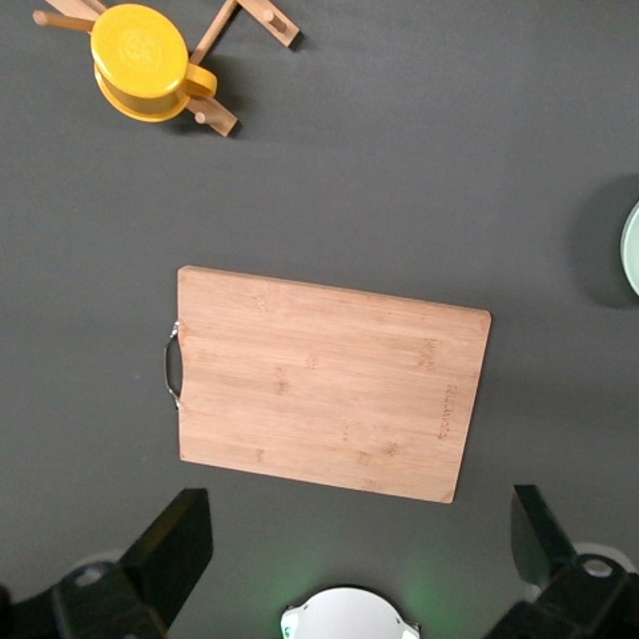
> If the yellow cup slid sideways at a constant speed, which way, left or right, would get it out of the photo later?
Right.
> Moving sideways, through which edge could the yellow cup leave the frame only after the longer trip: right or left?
Right.
